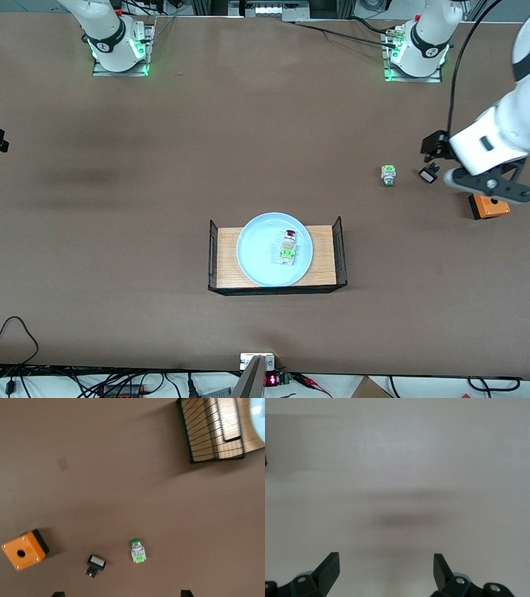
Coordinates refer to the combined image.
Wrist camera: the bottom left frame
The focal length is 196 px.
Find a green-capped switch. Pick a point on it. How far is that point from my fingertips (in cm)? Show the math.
Where the fingertips would meet: pixel (124, 595), depth ~ 16.4 cm
Green-capped switch: pixel (137, 550), depth ~ 54.7 cm
Ahead = object depth - fingertip depth = 54.7 - 16.4 = 38.3 cm
Right of the fingertips ~ 1.2 cm
Down from the fingertips ~ 2.0 cm
Total distance = sqrt(ahead**2 + right**2 + down**2) = sqrt(38.3**2 + 1.2**2 + 2.0**2) = 38.4 cm
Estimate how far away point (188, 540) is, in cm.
57.4
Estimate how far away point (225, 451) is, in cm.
36.0
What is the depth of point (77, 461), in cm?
50.3
